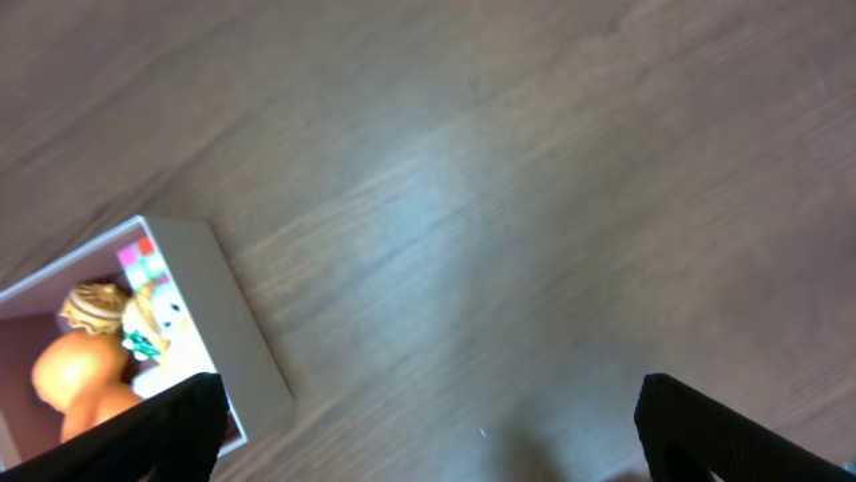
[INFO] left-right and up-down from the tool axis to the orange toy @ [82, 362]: 30cm left; 18cm down.
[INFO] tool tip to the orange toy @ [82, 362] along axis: 22cm.
